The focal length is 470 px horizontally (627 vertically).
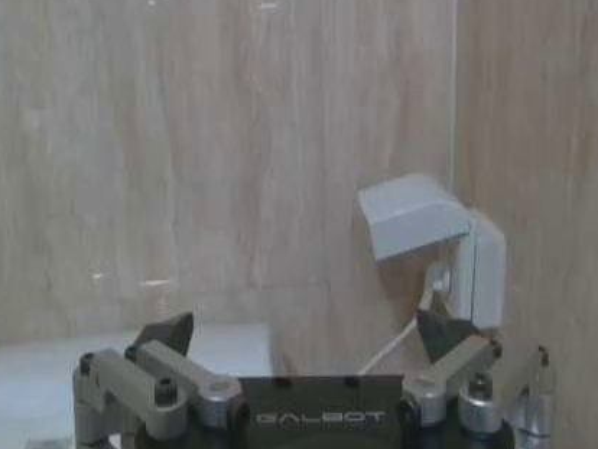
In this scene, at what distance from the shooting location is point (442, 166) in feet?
2.07

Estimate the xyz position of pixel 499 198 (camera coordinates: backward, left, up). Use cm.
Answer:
(-51.9, -21.9, 2.2)

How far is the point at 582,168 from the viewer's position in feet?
1.25

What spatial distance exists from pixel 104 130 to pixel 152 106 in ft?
0.22

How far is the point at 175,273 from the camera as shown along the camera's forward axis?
641 millimetres

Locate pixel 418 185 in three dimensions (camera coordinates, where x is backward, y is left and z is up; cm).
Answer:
(-56.5, -14.2, 3.6)

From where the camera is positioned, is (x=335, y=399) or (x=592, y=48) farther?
(x=592, y=48)

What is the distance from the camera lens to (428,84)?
0.61 m

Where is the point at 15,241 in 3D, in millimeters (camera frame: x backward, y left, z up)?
(-613, 376, -17)

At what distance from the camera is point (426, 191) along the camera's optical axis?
543 mm

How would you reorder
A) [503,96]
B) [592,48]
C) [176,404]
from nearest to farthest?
[176,404], [592,48], [503,96]

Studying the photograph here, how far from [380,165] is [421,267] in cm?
12.2

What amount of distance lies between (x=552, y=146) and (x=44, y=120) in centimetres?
58.0

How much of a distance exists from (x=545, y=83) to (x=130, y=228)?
50.2 centimetres

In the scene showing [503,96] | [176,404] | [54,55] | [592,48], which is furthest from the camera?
[54,55]

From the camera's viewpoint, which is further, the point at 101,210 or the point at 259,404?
the point at 101,210

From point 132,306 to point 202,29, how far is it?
0.974 ft

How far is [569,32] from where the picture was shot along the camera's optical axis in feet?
1.26

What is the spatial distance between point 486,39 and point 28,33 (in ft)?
1.81

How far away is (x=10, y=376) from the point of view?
0.52 metres

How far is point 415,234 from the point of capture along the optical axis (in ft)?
1.68

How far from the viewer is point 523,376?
0.14 metres

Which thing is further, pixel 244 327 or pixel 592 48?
pixel 244 327
